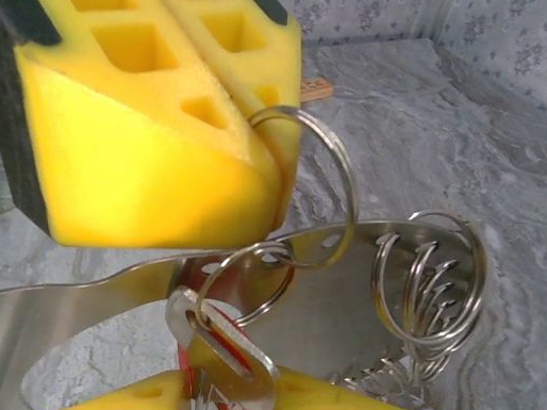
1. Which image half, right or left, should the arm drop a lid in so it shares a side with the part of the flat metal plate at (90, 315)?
left
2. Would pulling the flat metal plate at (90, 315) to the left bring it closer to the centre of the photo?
no
